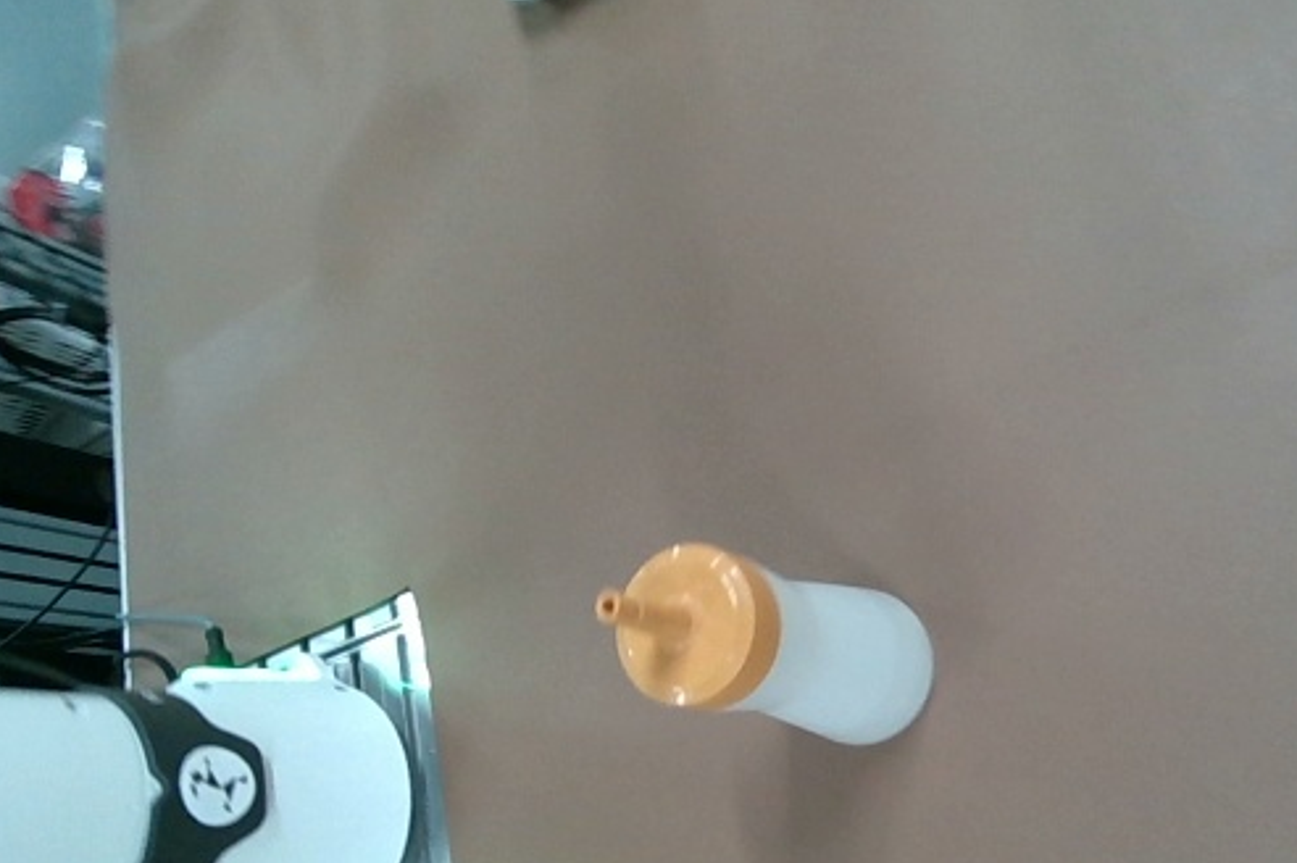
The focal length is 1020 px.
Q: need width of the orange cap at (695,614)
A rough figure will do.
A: about 5 cm
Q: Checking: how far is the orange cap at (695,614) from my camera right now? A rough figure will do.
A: about 33 cm
